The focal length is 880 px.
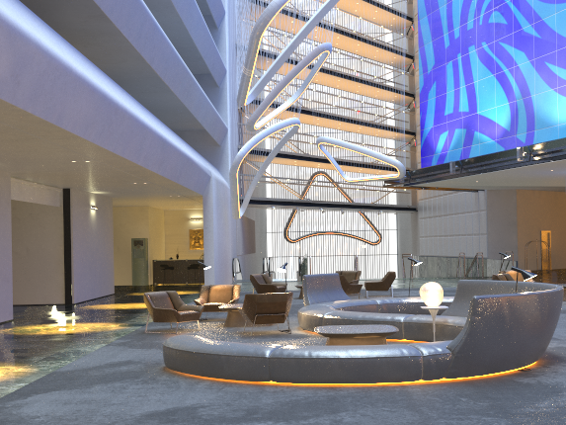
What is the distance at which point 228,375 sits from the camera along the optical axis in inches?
404

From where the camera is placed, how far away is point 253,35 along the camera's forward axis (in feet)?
76.9

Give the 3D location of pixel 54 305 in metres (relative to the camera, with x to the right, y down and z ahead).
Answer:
(-6.62, 2.71, 25.37)

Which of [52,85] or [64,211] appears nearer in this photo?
[52,85]

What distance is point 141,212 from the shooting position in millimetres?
38442

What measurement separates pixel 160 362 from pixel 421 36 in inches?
1228

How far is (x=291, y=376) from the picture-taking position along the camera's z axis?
32.5 ft

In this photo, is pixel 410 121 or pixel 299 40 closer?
pixel 299 40

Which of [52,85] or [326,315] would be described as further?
[326,315]

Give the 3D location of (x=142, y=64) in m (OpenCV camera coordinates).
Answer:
(-3.92, -4.12, 24.59)

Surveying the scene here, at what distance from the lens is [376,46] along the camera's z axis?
5572 centimetres

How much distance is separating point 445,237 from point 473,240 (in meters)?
5.27

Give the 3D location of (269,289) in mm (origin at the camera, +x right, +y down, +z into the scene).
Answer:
(-407, 2252, 25679)

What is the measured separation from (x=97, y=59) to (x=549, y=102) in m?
15.8

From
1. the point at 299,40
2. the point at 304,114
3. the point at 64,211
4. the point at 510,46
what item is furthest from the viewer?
the point at 304,114

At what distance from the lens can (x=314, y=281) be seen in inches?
716

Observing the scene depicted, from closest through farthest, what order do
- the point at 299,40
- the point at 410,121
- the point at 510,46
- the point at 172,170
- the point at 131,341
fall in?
the point at 131,341 → the point at 172,170 → the point at 299,40 → the point at 510,46 → the point at 410,121

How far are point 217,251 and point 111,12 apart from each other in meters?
16.6

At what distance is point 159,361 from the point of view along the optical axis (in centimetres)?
1241

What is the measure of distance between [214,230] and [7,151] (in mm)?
15667

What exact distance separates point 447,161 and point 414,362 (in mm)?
29046

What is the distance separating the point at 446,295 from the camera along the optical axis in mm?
26437

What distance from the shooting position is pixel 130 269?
38.4 meters
